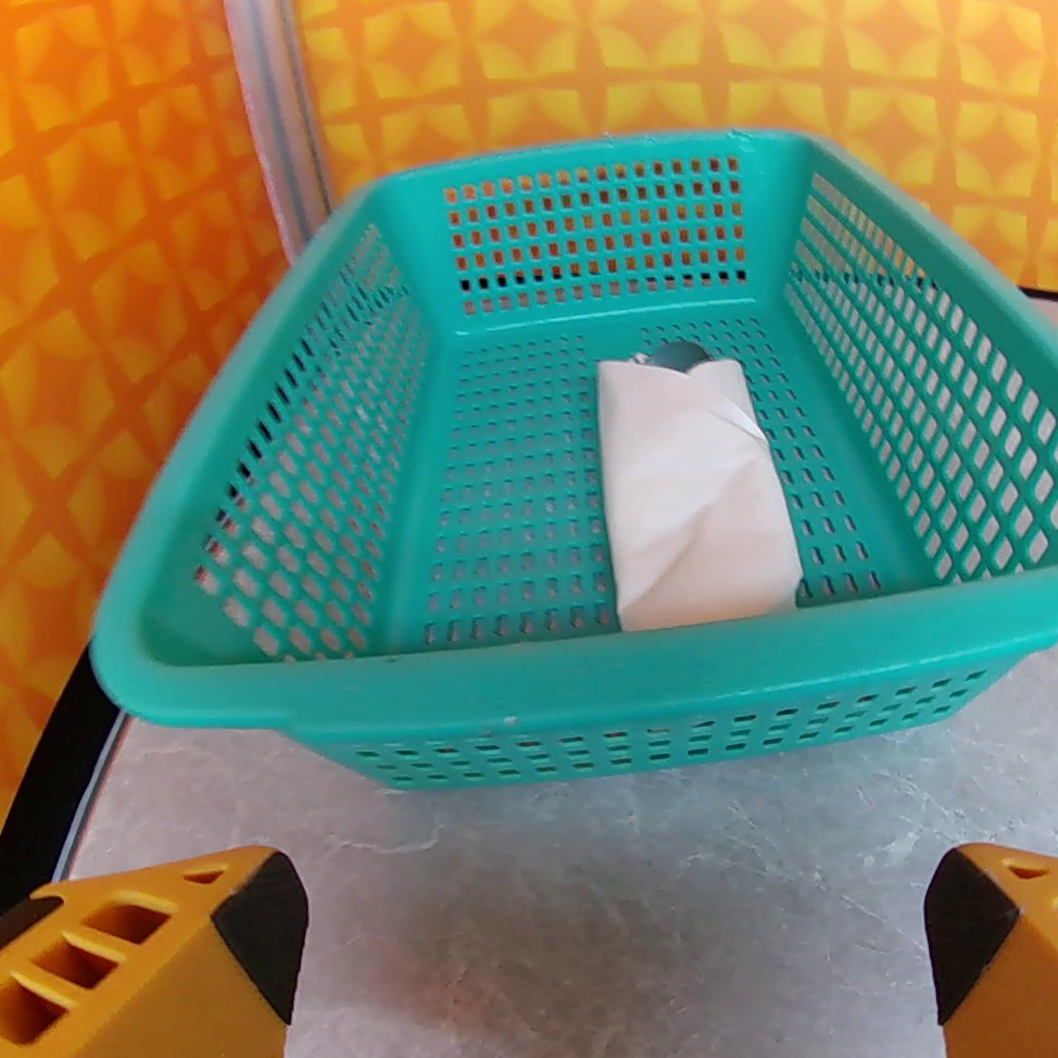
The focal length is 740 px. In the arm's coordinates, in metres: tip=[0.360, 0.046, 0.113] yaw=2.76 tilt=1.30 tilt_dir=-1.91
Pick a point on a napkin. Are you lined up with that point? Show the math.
Napkin: pixel (700, 527)
Where the gripper would land if it went straight down: (609, 989)
Offset right in the picture ~ 0.039 m
Offset up in the picture ~ 0.142 m
Picture right, in the arm's axes = (cos(yaw), sin(yaw)) = (cos(2.76), sin(2.76)) = (-0.928, 0.372)
Picture up, in the arm's axes = (-sin(yaw), cos(yaw)) = (-0.372, -0.928)
Move = offset right * picture right + offset up * picture up = 0.039 * (-0.928, 0.372) + 0.142 * (-0.372, -0.928) = (-0.089, -0.117) m
New position = tip + move = (0.360, 0.046) + (-0.089, -0.117) = (0.271, -0.071) m
Distance to move = sqrt((-0.089)**2 + (-0.117)**2) = 0.147 m
Lined up (within 0.02 m)? 0.147 >= 0.02, so no
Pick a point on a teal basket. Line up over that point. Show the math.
Teal basket: pixel (366, 562)
Where the gripper would land if it went straight down: (609, 989)
Offset right in the picture ~ -0.081 m
Offset up in the picture ~ 0.148 m
Picture right, in the arm's axes = (cos(yaw), sin(yaw)) = (cos(2.76), sin(2.76)) = (-0.928, 0.372)
Picture up, in the arm's axes = (-sin(yaw), cos(yaw)) = (-0.372, -0.928)
Move = offset right * picture right + offset up * picture up = -0.081 * (-0.928, 0.372) + 0.148 * (-0.372, -0.928) = (0.020, -0.167) m
New position = tip + move = (0.360, 0.046) + (0.020, -0.167) = (0.380, -0.121) m
Distance to move = sqrt(0.020**2 + (-0.167)**2) = 0.168 m
Lined up before the move (within 0.02 m)? 0.168 >= 0.02, so no
